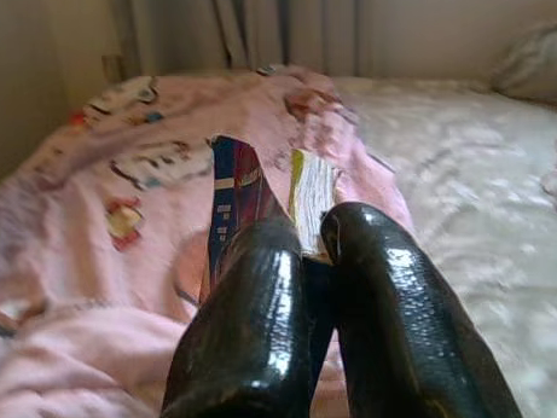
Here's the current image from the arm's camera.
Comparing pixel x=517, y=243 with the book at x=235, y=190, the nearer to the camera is the book at x=235, y=190.
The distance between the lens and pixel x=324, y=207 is 4 in.
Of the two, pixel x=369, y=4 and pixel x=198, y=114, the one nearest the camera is pixel x=198, y=114.
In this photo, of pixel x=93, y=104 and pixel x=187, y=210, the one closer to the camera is pixel x=187, y=210.
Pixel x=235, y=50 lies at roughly 55 in from the camera.
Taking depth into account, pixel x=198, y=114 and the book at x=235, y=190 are 36 in apart.
